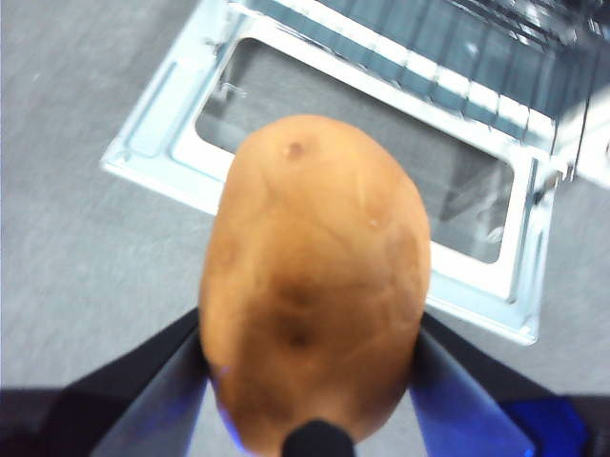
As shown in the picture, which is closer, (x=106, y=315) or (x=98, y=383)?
(x=98, y=383)

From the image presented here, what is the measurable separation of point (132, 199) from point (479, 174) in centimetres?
27.3

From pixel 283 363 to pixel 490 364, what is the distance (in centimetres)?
4.5

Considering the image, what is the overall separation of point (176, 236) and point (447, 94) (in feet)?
0.728

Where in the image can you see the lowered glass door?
(295, 88)

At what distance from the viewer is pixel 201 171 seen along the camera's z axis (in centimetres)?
25.8

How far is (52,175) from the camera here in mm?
276

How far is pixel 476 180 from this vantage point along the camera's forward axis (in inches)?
14.21

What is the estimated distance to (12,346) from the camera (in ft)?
0.815

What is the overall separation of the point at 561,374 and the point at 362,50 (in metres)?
0.289

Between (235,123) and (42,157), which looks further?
(235,123)

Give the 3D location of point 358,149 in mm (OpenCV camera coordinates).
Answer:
(10, -17, 94)

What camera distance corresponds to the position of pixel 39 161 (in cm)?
27.5

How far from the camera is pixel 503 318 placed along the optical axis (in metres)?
0.281

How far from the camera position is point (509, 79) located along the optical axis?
32.5cm

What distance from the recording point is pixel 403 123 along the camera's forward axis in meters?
0.357

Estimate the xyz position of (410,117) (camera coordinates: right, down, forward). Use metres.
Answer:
(0.082, -0.092, 0.360)

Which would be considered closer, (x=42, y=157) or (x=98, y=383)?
(x=98, y=383)
